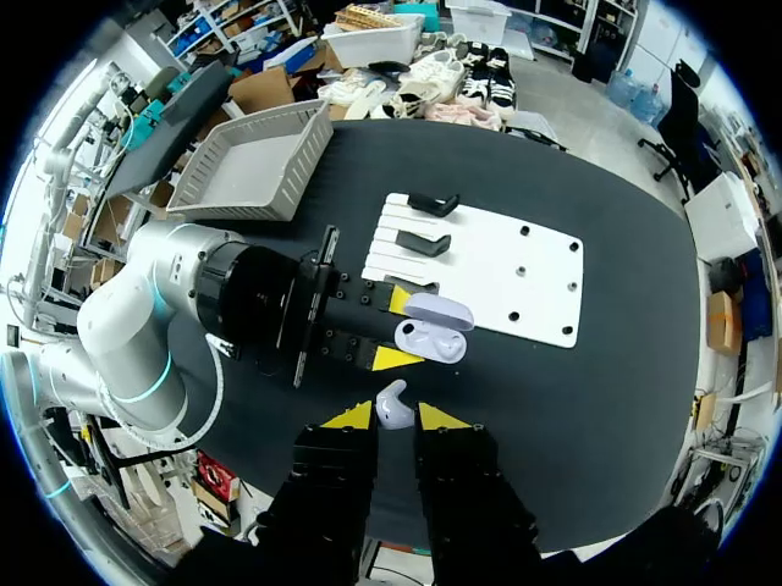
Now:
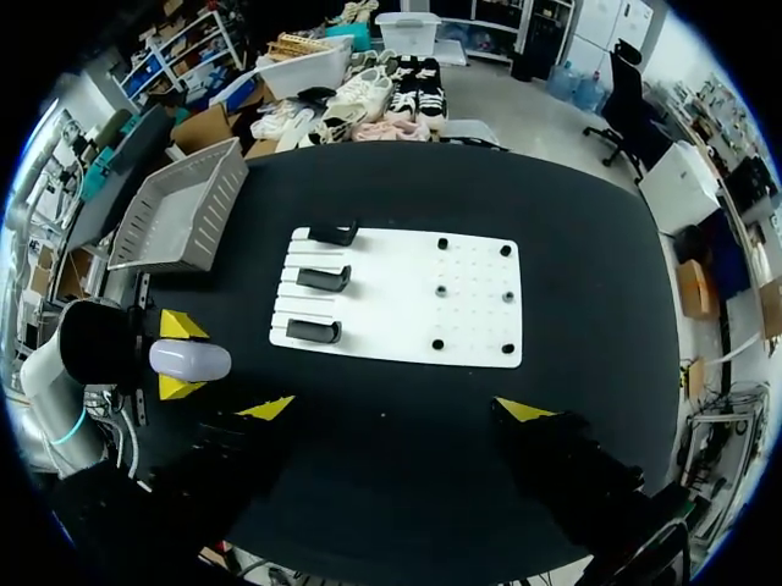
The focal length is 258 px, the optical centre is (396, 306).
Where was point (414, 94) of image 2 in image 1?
[486, 82]
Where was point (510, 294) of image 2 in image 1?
[574, 284]
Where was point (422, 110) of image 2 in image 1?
[493, 99]
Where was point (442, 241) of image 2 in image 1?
[525, 228]
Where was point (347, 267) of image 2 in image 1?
[447, 237]
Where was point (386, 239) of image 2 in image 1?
[476, 218]
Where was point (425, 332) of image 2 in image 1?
[506, 304]
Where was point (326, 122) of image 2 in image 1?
[402, 97]
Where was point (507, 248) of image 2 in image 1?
[575, 245]
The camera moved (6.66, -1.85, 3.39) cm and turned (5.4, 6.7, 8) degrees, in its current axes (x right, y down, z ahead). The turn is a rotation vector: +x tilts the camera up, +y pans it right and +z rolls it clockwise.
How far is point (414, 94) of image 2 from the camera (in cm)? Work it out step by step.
Same point in image 1: (486, 82)
Lens distortion: too large to triangulate
Depth by eye ≈ 65.1 cm
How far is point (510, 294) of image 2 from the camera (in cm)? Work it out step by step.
Same point in image 1: (574, 284)
Lens distortion: too large to triangulate
Depth by eye ≈ 27.7 cm
